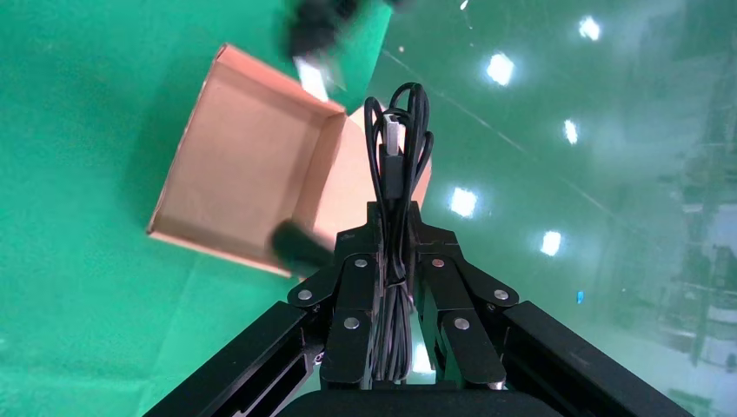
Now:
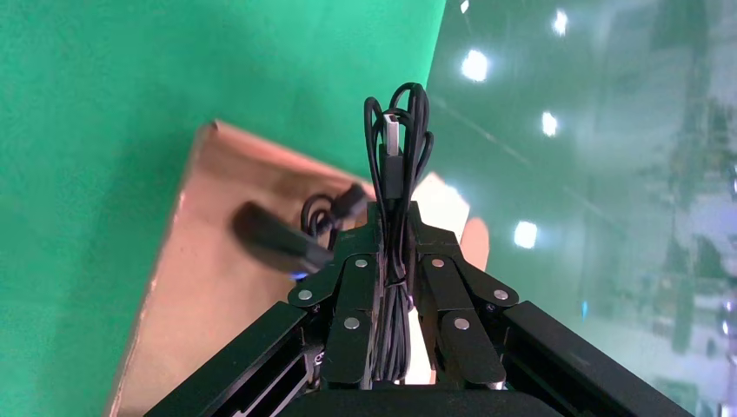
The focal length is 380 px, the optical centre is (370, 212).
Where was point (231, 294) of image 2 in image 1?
[235, 165]
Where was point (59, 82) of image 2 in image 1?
[142, 23]
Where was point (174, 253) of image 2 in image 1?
[201, 131]
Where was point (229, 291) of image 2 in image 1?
[234, 163]
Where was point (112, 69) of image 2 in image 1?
[170, 18]
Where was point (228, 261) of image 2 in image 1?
[233, 144]
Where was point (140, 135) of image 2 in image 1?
[184, 58]
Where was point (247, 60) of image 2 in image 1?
[251, 20]
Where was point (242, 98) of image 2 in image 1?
[247, 43]
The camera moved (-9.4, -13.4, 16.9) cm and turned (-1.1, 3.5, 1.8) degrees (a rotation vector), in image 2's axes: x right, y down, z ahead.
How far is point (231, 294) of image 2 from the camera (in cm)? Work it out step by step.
In image 1: (235, 165)
Lens distortion: small
Without the rotation = (235, 165) rotated by (1.1, -3.5, -1.8) degrees = (206, 161)
Parallax in y = 161 - 294 = -133 px
Pixels from centre = 161 - 212 = -51 px
Depth = (focal length * move down - pixels from centre * move ahead) / parallax = (380 * (-13.4) - (-51) * 16.9) / (-133) = (-5092 - (-861.9)) / (-133) = -4230.1 / (-133) = 31.8 cm
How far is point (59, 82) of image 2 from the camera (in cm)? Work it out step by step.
In image 1: (142, 23)
Lens distortion: small
Without the rotation = (142, 23) rotated by (1.1, -3.5, -1.8) degrees = (100, 14)
Parallax in y = 14 - 82 = -68 px
Pixels from centre = 14 - 212 = -198 px
Depth = (focal length * move down - pixels from centre * move ahead) / parallax = (380 * (-13.4) - (-198) * 16.9) / (-68) = (-5092 - (-3346.2)) / (-68) = -1745.8 / (-68) = 25.7 cm
